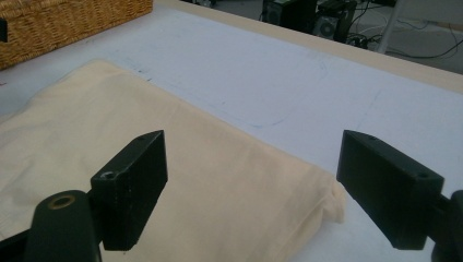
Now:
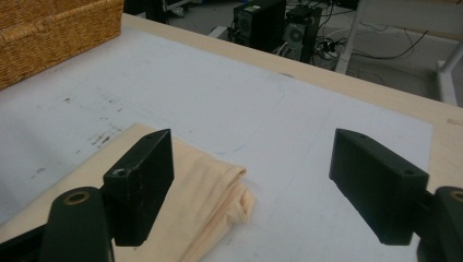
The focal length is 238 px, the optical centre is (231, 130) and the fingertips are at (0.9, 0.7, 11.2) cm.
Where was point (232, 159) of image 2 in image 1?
[269, 135]
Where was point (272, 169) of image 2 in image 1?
[315, 146]
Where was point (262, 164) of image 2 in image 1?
[304, 140]
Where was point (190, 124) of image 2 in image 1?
[223, 96]
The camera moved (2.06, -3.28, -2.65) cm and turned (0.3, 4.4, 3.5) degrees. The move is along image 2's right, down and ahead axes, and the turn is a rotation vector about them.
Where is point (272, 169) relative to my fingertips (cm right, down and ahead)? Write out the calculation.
Match in image 1: (315, 146)
Lens distortion: small
Without the rotation = (315, 146) rotated by (-0.3, -4.4, -3.5) degrees = (296, 142)
Shift in y = 142 - 169 = -27 px
Pixels from centre = 142 - 130 = 12 px
Depth = (focal length * move down - pixels from centre * move ahead) / shift = (238 * (-3.28) - 12 * (-2.65)) / (-27) = (-780.64 - (-31.8)) / (-27) = -748.84 / (-27) = 27.7 cm
Right of the camera = (x - centre x) * depth / focal length = (272 - 231) * 27.7 / 238 = 4.8 cm
Down from the camera = (y - centre y) * depth / focal length = (169 - 130) * 27.7 / 238 = 4.5 cm
From the fingertips = (right, down, depth) - fingertips = (4.8, 4.5, 27.7) - (0.9, 0.7, 11.2) = (3.9, 3.8, 16.5) cm
Between the fingers? no
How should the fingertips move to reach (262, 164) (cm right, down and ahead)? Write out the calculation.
Match in image 1: (304, 140)
Lens distortion: small
Without the rotation = (304, 140) rotated by (-0.3, -4.4, -3.5) degrees = (285, 137)
Shift in y = 137 - 164 = -27 px
Pixels from centre = 137 - 130 = 7 px
Depth = (focal length * move down - pixels from centre * move ahead) / shift = (238 * (-3.28) - 7 * (-2.65)) / (-27) = (-780.64 - (-18.55)) / (-27) = -762.09 / (-27) = 28.2 cm
Right of the camera = (x - centre x) * depth / focal length = (262 - 231) * 28.2 / 238 = 3.7 cm
Down from the camera = (y - centre y) * depth / focal length = (164 - 130) * 28.2 / 238 = 4.0 cm
From the fingertips = (right, down, depth) - fingertips = (3.7, 4.0, 28.2) - (0.9, 0.7, 11.2) = (2.8, 3.3, 17.0) cm
Between the fingers? no
